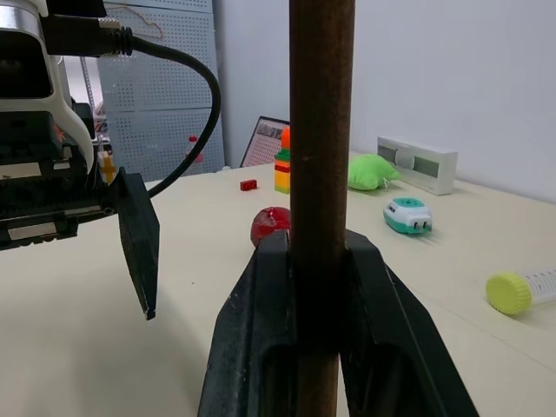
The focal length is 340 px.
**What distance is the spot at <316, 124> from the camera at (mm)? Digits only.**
66

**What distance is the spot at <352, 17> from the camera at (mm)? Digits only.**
64

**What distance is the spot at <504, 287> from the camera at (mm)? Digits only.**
284

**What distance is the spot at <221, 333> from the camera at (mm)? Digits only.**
62

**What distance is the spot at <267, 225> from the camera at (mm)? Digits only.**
381

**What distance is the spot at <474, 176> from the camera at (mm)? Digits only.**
646

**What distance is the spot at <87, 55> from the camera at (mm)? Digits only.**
147

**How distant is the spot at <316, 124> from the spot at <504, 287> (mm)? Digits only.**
297

